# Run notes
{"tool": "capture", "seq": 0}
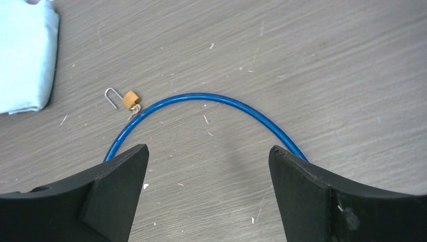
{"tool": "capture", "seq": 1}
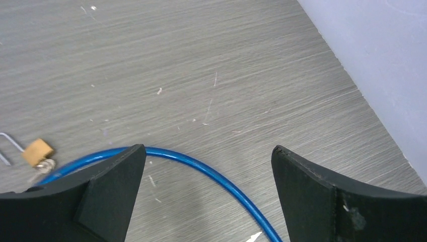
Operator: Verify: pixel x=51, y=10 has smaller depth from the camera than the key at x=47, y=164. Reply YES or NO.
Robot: NO.
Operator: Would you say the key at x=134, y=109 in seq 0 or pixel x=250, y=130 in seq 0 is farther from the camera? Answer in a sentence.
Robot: The key at x=134, y=109 in seq 0 is more distant.
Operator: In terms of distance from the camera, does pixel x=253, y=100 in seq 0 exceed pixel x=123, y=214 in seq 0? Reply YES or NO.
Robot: YES.
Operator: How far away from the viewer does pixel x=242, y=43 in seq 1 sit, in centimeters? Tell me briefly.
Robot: Looks like 39.1 cm.
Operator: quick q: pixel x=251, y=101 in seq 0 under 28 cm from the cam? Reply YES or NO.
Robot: NO.
